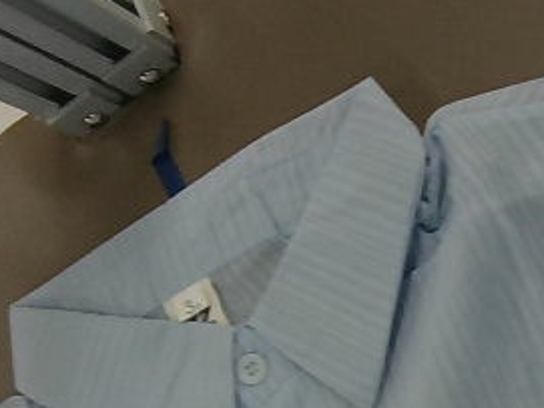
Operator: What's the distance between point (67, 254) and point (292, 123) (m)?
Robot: 0.126 metres.
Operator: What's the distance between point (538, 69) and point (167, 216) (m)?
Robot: 0.167 metres.
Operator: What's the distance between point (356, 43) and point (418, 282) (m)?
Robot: 0.102 metres.
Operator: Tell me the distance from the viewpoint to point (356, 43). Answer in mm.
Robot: 376 millimetres.
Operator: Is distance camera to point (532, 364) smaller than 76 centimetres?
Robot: Yes.
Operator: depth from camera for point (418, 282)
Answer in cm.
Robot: 33.7 centimetres.
